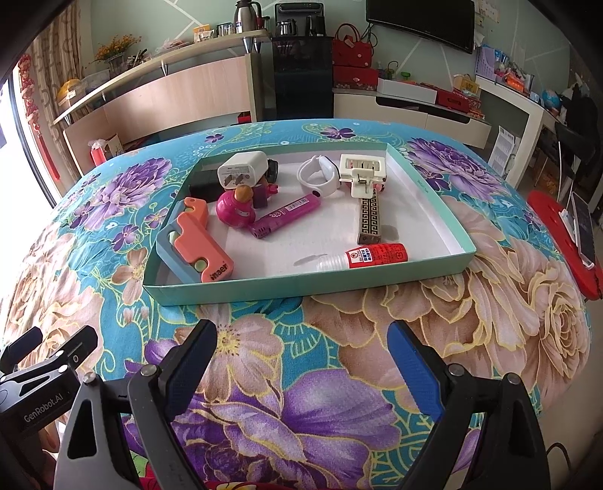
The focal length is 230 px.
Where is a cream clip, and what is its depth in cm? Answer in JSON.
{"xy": [364, 170], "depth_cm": 21.3}
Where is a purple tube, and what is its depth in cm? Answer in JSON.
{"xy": [286, 219], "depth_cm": 22.9}
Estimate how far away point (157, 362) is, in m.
0.144
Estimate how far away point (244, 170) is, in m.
0.210
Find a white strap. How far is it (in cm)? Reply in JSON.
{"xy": [319, 175], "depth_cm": 29.7}
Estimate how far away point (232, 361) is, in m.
0.148
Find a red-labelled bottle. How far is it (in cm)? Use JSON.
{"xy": [371, 256], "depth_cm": 17.8}
